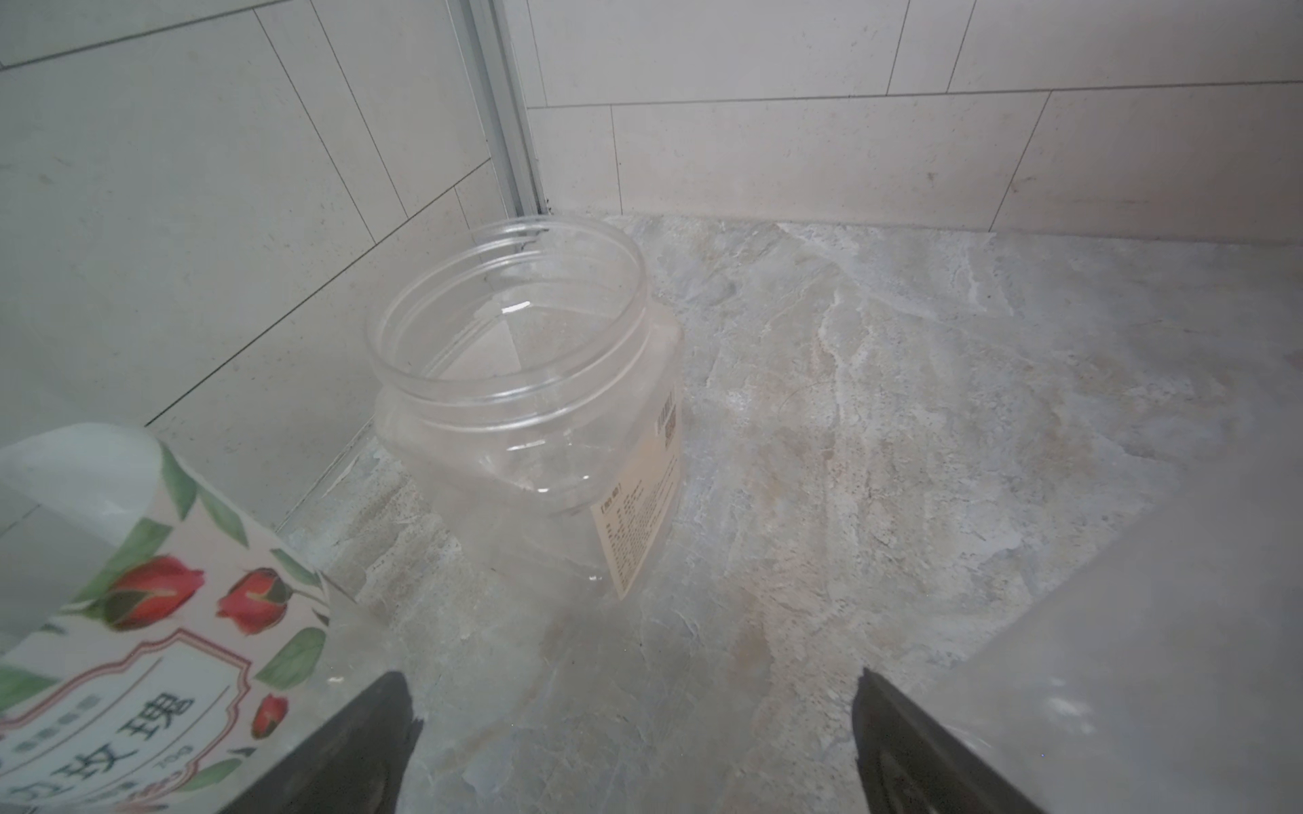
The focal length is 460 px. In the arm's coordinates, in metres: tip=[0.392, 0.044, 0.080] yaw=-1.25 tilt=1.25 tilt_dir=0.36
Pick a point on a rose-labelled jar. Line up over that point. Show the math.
Rose-labelled jar: at (140, 621)
Where the gripper would land: (655, 760)
Offset right in the image ≈ -0.095 m
Offset up in the image ≈ 0.006 m
Image right, in the arm's axes = (cos(yaw), sin(yaw)) = (cos(-1.25), sin(-1.25)) = (0.315, -0.949)
Image up, in the arm's axes = (-sin(yaw), cos(yaw)) = (0.949, 0.315)
Move = offset right · image right + offset up · image up = -0.095 · (0.315, -0.949) + 0.006 · (0.949, 0.315) = (-0.024, 0.092) m
Goal = tip + move = (0.392, 0.044) + (-0.024, 0.092) = (0.368, 0.136) m
Length of the move = √((-0.024)² + 0.092²) = 0.095 m
Lined up before moving (within 0.02 m)? 0.095 ≥ 0.02, so no
